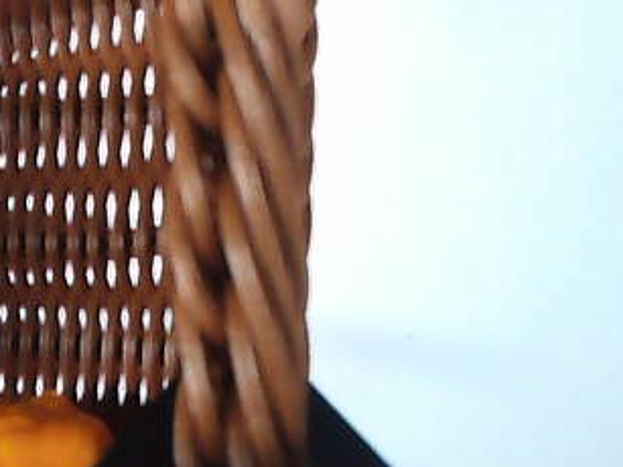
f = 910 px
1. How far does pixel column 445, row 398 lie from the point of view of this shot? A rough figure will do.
~31 cm
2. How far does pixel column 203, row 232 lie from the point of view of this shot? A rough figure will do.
~9 cm
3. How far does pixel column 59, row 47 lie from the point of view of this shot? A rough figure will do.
~18 cm
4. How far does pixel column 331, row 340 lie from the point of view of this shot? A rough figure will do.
~34 cm
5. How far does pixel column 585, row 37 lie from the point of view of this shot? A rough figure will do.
~33 cm
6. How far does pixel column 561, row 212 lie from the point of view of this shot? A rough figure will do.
~31 cm
